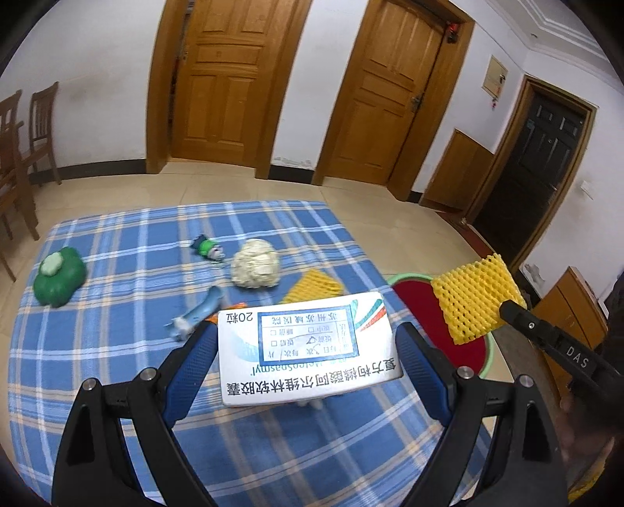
> i need the depth for the white medicine box seen at column 306, row 346
Measure in metres.
0.107 meters, roughly.
> What depth does the camera see the green-rimmed red bin seen at column 477, row 353 at? Measure in metres.
The green-rimmed red bin seen at column 477, row 353 sits about 0.329 meters away.
> What's the z-distance of the spot at pixel column 139, row 281 from the camera? Measure in metres.
That's 0.243 meters.
